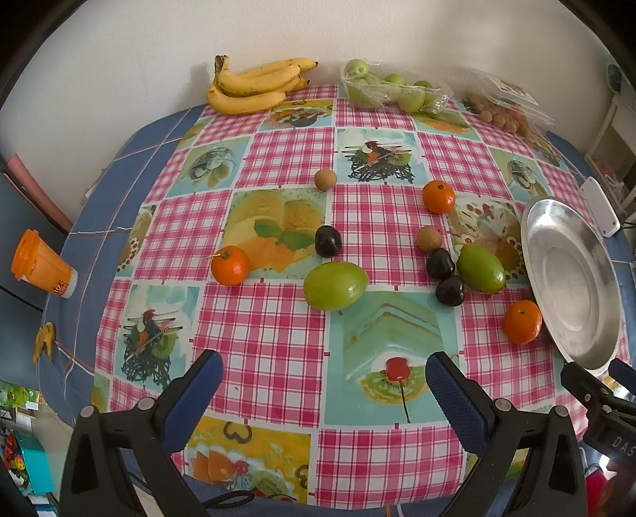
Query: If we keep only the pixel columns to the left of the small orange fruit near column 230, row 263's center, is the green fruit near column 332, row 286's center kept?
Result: no
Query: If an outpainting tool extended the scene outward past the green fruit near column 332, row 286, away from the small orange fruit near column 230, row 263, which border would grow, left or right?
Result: right
